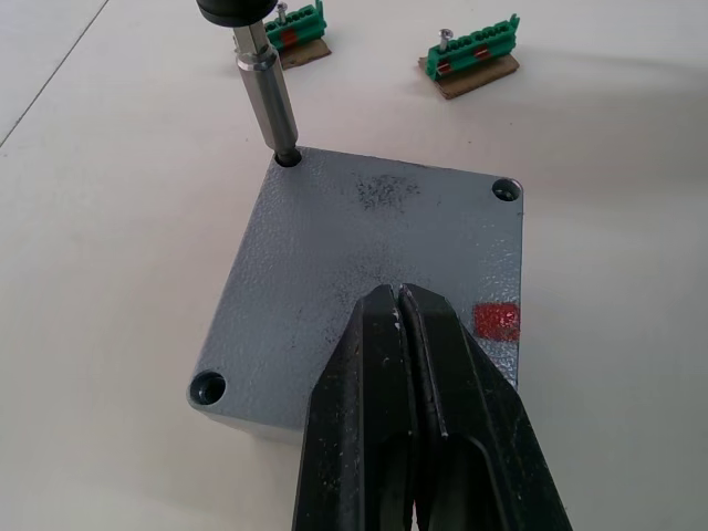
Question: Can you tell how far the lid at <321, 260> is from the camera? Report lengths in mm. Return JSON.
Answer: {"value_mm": 109}

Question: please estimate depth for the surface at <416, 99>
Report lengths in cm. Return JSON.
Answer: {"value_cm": 20.8}

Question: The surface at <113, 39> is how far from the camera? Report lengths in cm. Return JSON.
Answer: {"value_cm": 23.0}

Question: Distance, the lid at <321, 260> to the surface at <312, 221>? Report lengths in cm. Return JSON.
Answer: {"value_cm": 1.1}

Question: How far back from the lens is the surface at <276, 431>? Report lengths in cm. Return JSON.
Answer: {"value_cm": 9.9}

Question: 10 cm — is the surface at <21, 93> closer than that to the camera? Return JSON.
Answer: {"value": false}

